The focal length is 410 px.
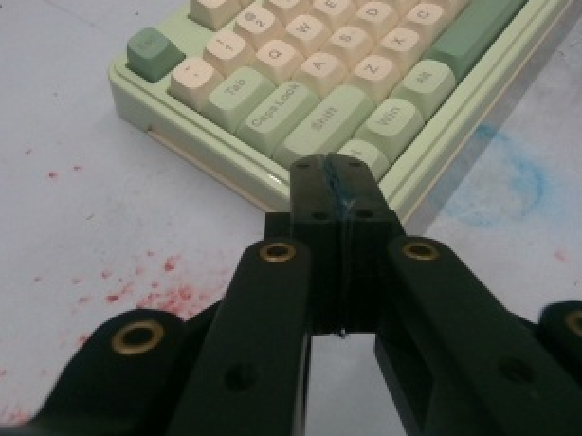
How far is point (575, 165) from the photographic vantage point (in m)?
0.157

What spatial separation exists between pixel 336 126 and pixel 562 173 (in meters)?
0.091

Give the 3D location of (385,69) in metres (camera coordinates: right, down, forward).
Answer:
(0.036, -0.057, 0.156)

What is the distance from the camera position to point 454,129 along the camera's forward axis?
0.151 metres

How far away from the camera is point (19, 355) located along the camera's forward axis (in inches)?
6.05

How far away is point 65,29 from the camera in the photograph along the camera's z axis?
0.839 feet

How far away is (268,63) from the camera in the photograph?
166 millimetres

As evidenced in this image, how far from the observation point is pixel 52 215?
0.185 metres

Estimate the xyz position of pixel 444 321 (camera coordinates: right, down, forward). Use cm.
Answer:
(2.3, 1.5, 6.0)

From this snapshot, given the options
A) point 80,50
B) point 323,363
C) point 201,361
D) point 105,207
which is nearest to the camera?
point 201,361

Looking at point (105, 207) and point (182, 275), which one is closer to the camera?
point (182, 275)

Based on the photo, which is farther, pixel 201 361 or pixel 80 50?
pixel 80 50

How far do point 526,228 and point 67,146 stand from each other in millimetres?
208

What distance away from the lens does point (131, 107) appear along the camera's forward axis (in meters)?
0.186

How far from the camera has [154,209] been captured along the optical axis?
0.585 ft

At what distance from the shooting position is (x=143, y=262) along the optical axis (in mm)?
166

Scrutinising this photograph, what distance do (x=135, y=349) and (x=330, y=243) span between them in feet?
0.138

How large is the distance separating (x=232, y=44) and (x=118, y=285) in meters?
0.107

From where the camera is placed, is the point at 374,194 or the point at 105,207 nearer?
the point at 374,194

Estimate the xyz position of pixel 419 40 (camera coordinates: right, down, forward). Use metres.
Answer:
(0.052, -0.071, 0.162)

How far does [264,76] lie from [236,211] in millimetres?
55

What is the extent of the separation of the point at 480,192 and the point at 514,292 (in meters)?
0.041

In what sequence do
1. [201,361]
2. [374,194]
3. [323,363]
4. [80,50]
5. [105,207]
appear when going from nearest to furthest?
[201,361], [374,194], [323,363], [105,207], [80,50]
